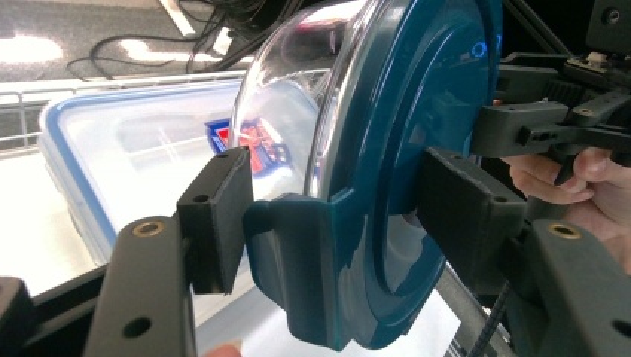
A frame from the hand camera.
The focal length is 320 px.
- Estimate how far from the lens the point at (x=52, y=116) is.
- 16.2 cm
- Could you figure out which of the point at (x=600, y=15) and the point at (x=354, y=335) is farther away?
- the point at (x=600, y=15)
- Distance of the point at (x=401, y=139) from the lens?
- 9.6 cm
